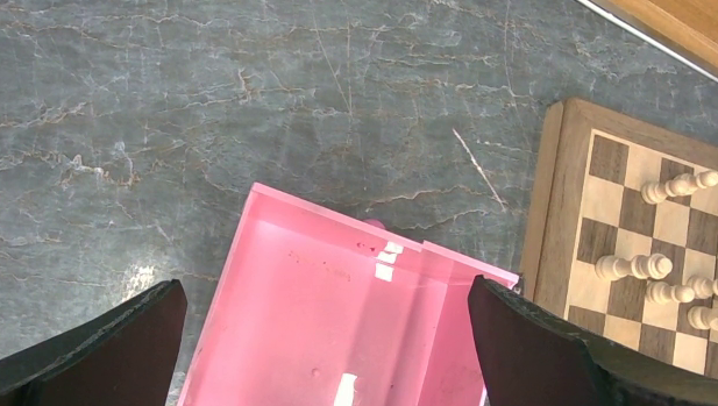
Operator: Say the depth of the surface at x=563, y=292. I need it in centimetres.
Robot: The surface at x=563, y=292 sits about 33.8 centimetres away.
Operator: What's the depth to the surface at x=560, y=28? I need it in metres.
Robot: It's about 0.400 metres away.
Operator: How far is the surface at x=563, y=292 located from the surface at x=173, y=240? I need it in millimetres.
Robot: Straight line: 253 millimetres.
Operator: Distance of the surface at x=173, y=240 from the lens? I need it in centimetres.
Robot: Roughly 29.2 centimetres from the viewpoint.
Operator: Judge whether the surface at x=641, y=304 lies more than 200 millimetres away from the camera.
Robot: yes
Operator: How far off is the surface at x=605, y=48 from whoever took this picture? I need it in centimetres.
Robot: I'd say 41.0 centimetres.
